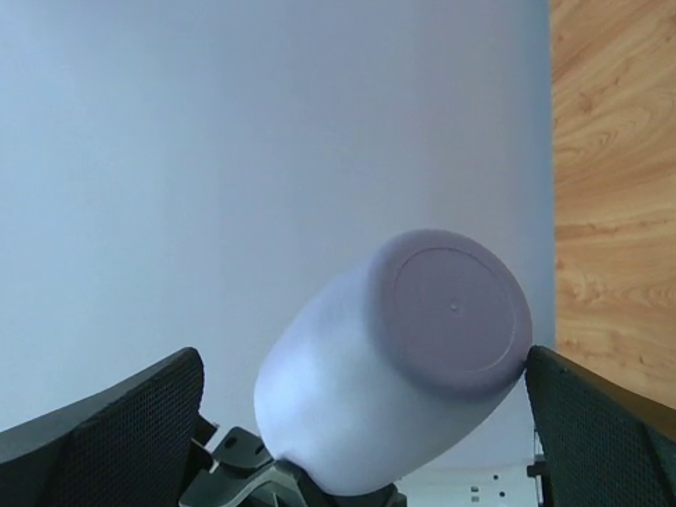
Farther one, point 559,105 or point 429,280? Point 559,105.
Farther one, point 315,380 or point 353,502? Point 353,502.
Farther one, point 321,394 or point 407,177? Point 407,177.
